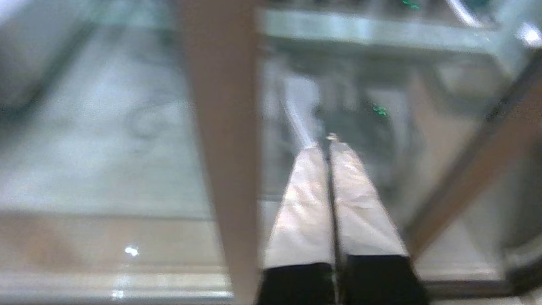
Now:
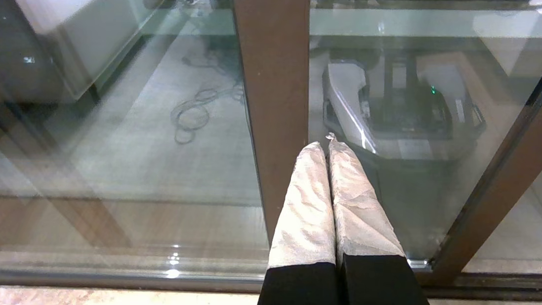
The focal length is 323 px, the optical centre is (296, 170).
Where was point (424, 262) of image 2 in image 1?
hidden
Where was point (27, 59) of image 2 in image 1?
out of view
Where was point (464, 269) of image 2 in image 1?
hidden
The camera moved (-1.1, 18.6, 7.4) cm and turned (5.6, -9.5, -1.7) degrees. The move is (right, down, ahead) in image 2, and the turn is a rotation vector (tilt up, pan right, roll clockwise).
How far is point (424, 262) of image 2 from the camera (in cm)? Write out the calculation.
Match in image 1: hidden, so can't triangulate
Depth ~ 99.2 cm
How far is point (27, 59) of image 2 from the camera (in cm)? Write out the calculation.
Match in image 1: out of view, so can't triangulate
Depth ~ 45.7 cm
